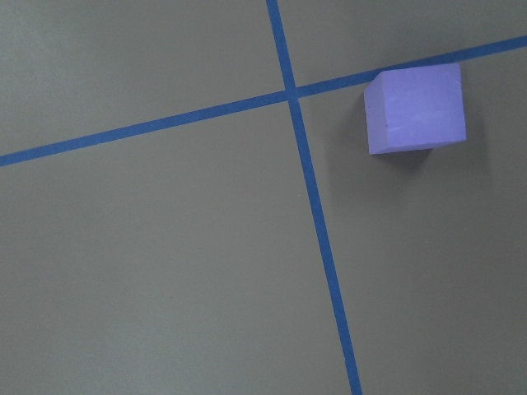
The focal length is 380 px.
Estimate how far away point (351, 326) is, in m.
0.37
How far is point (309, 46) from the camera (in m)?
0.36
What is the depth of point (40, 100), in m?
0.37
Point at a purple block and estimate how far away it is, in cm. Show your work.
Pixel: (414, 104)
Endpoints: (367, 113), (462, 103)
Size in pixels = sqrt((462 - 367)^2 + (113 - 103)^2) = 96 px
Physical size: about 7.7 cm
Distance from the camera = focal length * physical size / size in pixels = 380 * 7.7 / 96 = 30.5 cm
